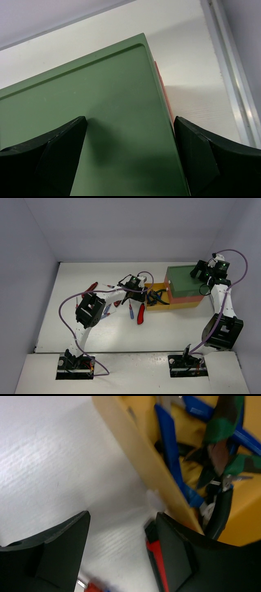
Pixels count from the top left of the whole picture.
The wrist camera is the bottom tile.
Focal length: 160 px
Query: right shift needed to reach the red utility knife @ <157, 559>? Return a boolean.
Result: True
